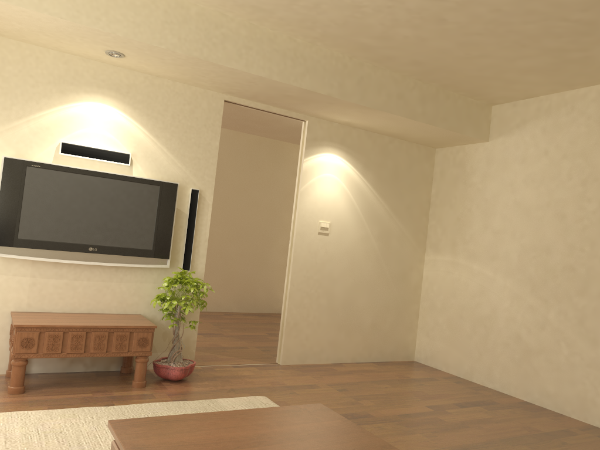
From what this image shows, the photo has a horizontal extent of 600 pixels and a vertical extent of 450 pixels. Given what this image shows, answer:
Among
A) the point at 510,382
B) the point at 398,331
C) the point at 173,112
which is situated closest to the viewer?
the point at 173,112

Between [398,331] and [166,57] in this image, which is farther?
[398,331]

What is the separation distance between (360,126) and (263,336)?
3.00 meters

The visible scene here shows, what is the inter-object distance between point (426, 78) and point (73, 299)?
380cm

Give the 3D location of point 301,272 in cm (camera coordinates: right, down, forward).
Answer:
(1, 50, 545)

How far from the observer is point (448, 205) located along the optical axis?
6.11m

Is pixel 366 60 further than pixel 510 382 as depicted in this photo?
No

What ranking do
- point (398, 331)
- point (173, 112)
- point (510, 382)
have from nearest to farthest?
point (173, 112), point (510, 382), point (398, 331)

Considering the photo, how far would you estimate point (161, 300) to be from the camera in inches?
178

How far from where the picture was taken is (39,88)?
13.6 feet

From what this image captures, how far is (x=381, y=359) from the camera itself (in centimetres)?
604

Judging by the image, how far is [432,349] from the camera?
19.9 feet

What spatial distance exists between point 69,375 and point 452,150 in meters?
4.66

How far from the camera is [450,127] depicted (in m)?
5.41

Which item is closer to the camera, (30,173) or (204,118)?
(30,173)

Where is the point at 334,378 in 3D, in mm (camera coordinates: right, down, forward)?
(332, 1493, 5071)

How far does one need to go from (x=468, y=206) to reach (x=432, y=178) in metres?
0.69

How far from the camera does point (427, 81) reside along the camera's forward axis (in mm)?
5149

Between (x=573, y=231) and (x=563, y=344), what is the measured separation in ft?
3.39

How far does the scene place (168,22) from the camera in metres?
3.86

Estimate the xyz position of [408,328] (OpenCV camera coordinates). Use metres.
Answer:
(1.30, 1.25, 6.24)

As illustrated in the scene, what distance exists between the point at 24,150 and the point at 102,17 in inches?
49.7

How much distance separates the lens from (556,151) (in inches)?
197
